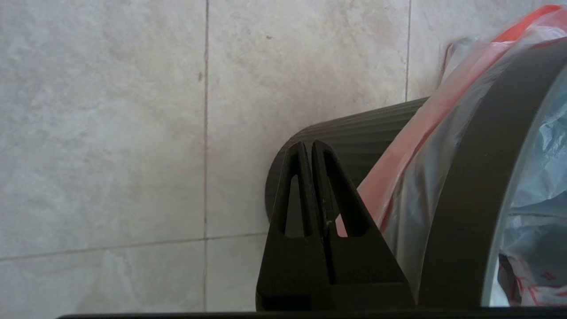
Can you see whether point (318, 93) or point (137, 224) is farther from the camera?
=> Point (318, 93).
Can you see whether point (425, 135) or point (471, 208) is farther from the camera?
=> Point (425, 135).
Can you see whether point (452, 33) or point (465, 207) is farther from the camera?
=> Point (452, 33).
distance from point (318, 93) to point (137, 224)?
=> 283 mm.
Can you measure point (328, 37) to point (465, 207)?
=> 356 mm.
Depth of point (328, 37) from the viewer?
=> 401 mm.
